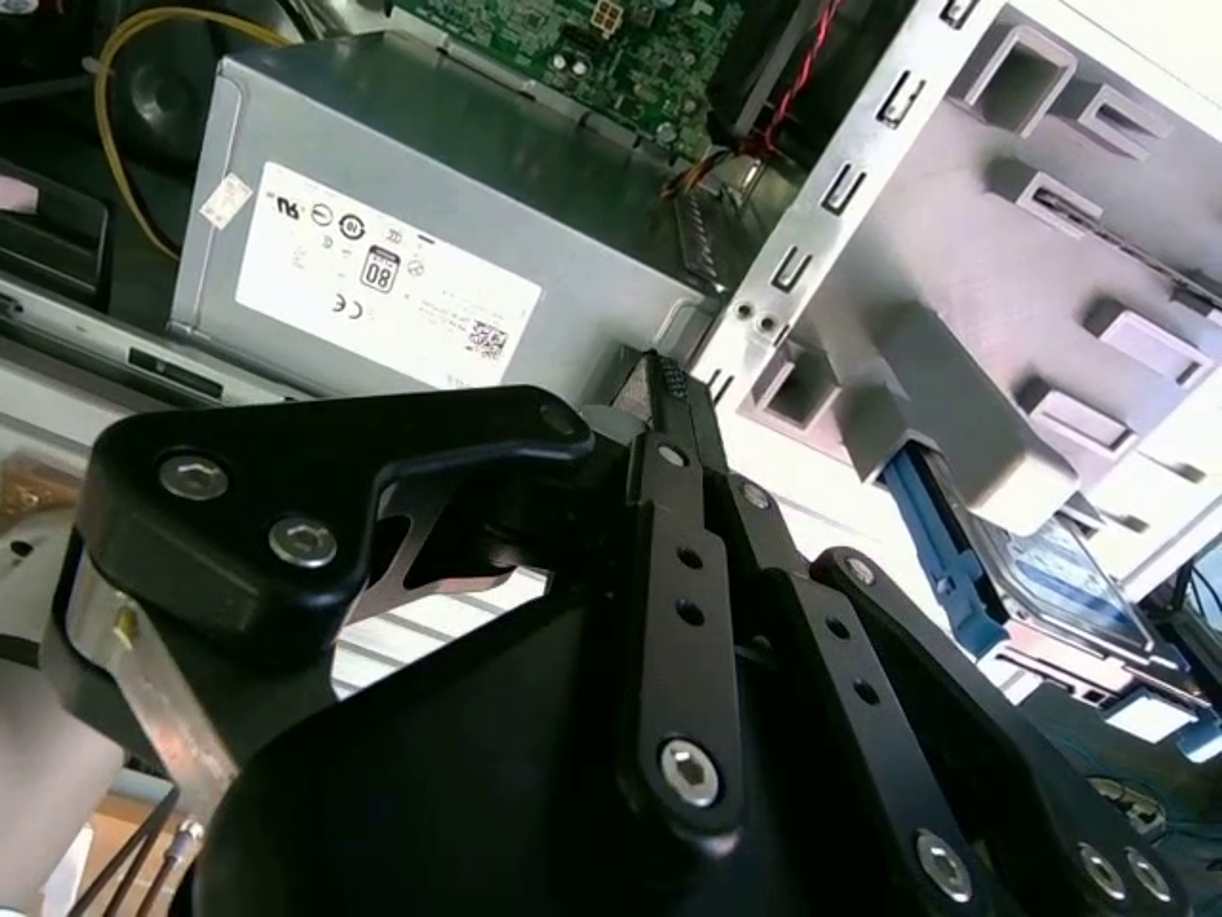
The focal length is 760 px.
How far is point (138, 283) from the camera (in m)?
0.244
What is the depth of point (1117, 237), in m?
0.325
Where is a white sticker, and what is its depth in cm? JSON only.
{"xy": [340, 272], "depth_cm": 20.7}
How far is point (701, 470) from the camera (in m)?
0.126
